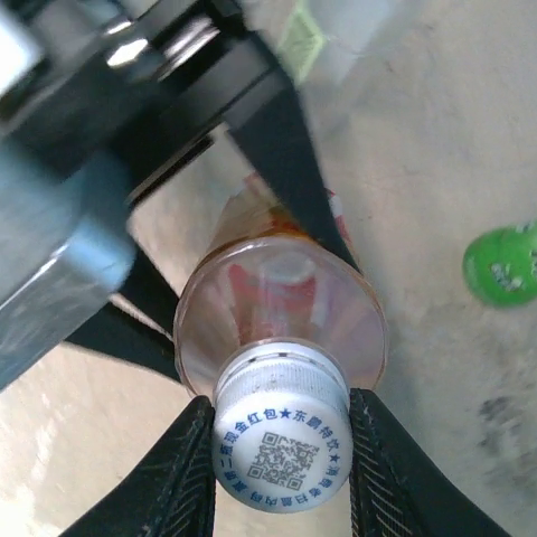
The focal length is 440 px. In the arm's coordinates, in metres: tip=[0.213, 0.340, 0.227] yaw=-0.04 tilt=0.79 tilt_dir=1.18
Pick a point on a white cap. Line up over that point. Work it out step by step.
White cap: at (281, 451)
Going straight down, the gripper lands at: (180, 390)
Error right in the picture ≈ -0.006 m (measured in the arm's xy plane; from this camera angle, the point appears right of the landing spot)
Error up in the picture ≈ -0.004 m
Picture right, in the arm's axes = (cos(yaw), sin(yaw)) = (cos(-0.04), sin(-0.04)) = (0.999, -0.040)
Picture up, in the arm's axes = (-sin(yaw), cos(yaw)) = (0.040, 0.999)
Move = error right * picture right + error up * picture up = -0.006 * (0.999, -0.040) + (-0.004) * (0.040, 0.999) = (-0.006, -0.004) m
Goal = tip + move = (0.213, 0.340) + (-0.006, -0.004) = (0.207, 0.336) m
Length of the move = sqrt((-0.006)^2 + (-0.004)^2) = 0.007 m
Lined up before the move (within 0.02 m)? 0.007 < 0.02, so yes
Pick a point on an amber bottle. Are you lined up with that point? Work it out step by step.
Amber bottle: at (280, 297)
Going straight down, the gripper lands at: (180, 390)
Error right in the picture ≈ 0.006 m
Error up in the picture ≈ 0.030 m
Picture right, in the arm's axes = (cos(yaw), sin(yaw)) = (cos(-0.04), sin(-0.04)) = (0.999, -0.040)
Picture up, in the arm's axes = (-sin(yaw), cos(yaw)) = (0.040, 0.999)
Move = error right * picture right + error up * picture up = 0.006 * (0.999, -0.040) + 0.030 * (0.040, 0.999) = (0.007, 0.030) m
Goal = tip + move = (0.213, 0.340) + (0.007, 0.030) = (0.220, 0.370) m
Length of the move = sqrt(0.007^2 + 0.030^2) = 0.031 m
Lined up (within 0.02 m)? 0.031 >= 0.02, so no
